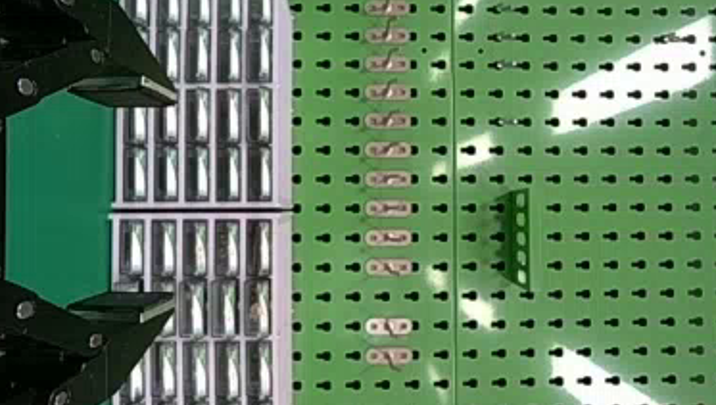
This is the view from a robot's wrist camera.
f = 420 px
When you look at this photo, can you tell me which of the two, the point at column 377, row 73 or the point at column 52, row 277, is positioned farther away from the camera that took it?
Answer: The point at column 377, row 73
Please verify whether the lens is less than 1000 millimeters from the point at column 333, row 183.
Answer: Yes
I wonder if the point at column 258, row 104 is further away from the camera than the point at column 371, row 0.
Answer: No
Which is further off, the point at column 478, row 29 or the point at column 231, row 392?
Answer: The point at column 478, row 29
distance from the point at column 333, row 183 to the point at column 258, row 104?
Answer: 200 millimeters
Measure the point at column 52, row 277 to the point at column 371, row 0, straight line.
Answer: 612 millimeters
